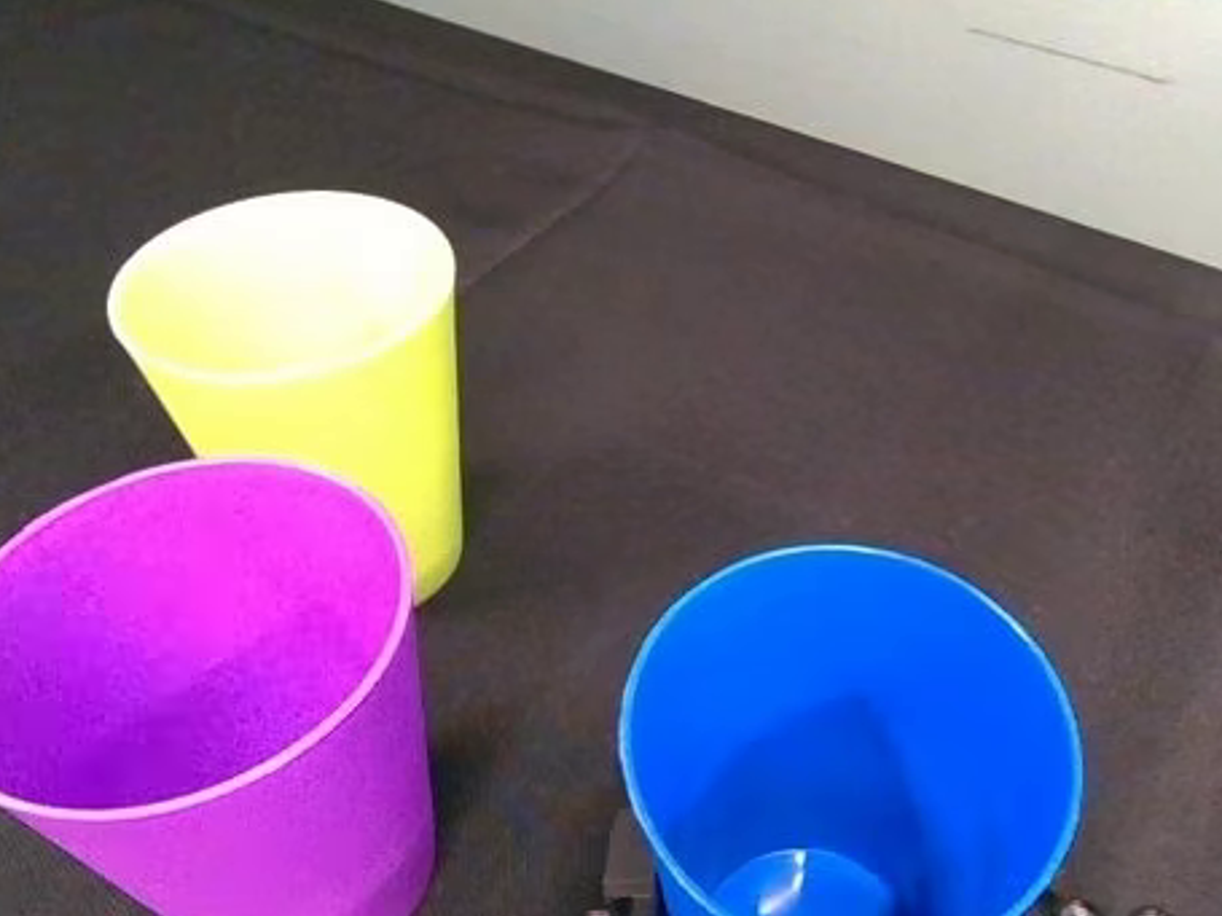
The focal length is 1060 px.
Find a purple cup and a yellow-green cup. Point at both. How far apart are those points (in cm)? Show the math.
Purple cup: pixel (173, 675), depth ~ 18.5 cm
Yellow-green cup: pixel (286, 323), depth ~ 23.3 cm
Difference in the image plane ~ 7.0 cm
Depth difference = 23.3 - 18.5 = 4.8 cm
Straight-line distance = sqrt(difference in the image plane**2 + depth difference**2) = sqrt(7.0**2 + 4.8**2) = 8.5 cm
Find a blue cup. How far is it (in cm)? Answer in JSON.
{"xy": [852, 756], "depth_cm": 18.6}
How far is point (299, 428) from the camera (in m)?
0.195
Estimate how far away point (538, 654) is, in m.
0.246
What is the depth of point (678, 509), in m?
0.281
